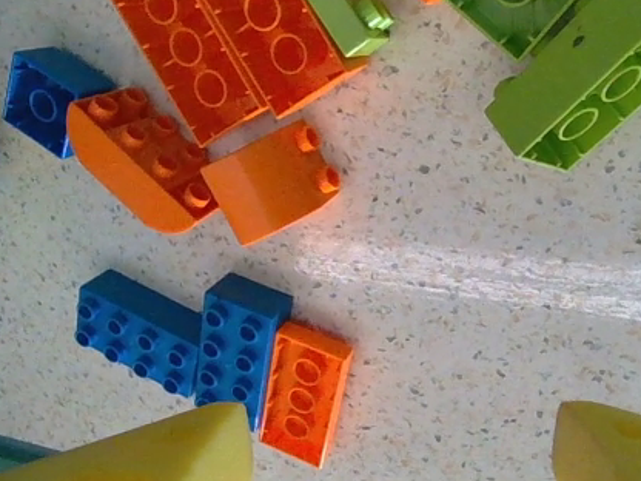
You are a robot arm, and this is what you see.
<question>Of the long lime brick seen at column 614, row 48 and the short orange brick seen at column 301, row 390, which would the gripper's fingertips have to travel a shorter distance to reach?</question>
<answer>the long lime brick</answer>
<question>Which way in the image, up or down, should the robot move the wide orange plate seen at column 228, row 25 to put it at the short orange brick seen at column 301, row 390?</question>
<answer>down</answer>
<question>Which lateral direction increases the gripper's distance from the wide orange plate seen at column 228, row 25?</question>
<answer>right</answer>
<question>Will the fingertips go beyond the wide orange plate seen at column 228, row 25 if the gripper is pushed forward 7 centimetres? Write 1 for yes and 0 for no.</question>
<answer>0</answer>
